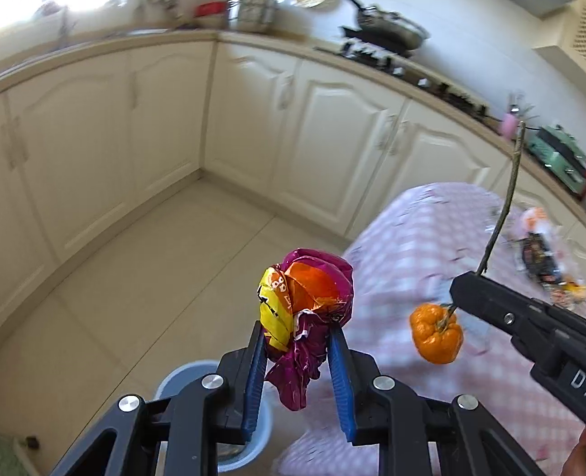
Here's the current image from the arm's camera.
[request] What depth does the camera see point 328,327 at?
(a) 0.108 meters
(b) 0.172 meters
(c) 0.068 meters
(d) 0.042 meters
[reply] (a)
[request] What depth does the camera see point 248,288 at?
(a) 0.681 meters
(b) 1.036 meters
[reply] (b)
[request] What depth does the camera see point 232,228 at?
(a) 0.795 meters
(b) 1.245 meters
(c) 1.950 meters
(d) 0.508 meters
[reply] (b)
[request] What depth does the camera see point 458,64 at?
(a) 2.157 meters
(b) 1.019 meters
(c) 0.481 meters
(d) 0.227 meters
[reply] (b)
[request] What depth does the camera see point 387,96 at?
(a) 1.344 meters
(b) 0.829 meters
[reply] (b)
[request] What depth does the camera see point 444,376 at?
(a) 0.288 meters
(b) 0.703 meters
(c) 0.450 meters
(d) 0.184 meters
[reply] (d)
